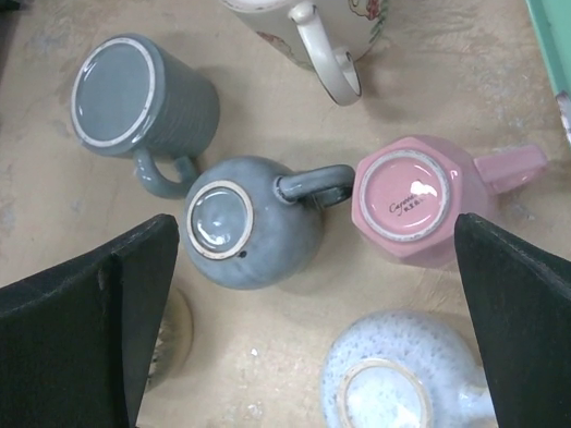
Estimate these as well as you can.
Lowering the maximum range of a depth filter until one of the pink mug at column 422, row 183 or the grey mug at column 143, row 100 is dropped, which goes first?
the grey mug
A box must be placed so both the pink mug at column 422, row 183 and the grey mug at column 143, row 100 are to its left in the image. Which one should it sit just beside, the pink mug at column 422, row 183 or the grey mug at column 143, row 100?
the pink mug
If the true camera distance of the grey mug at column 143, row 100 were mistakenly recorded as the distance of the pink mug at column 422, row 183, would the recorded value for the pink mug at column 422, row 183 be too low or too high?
too high
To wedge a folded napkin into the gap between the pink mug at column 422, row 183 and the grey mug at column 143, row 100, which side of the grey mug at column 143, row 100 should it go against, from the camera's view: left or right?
right
